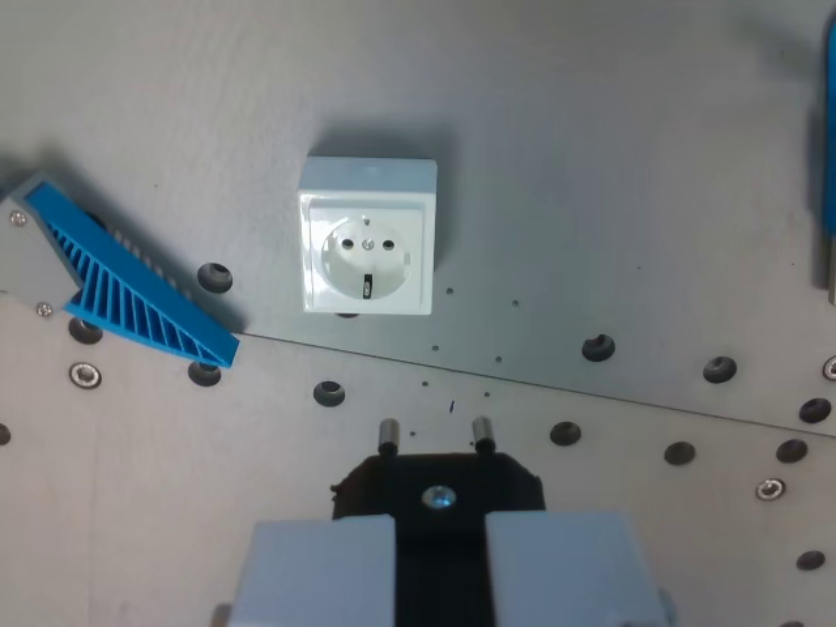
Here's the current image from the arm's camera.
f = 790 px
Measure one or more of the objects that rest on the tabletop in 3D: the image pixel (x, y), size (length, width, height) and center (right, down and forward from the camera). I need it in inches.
1. white power socket: [369, 225]; [2.4, 2.3, 1.9]; [-0.9, -1.5, 14.4] in

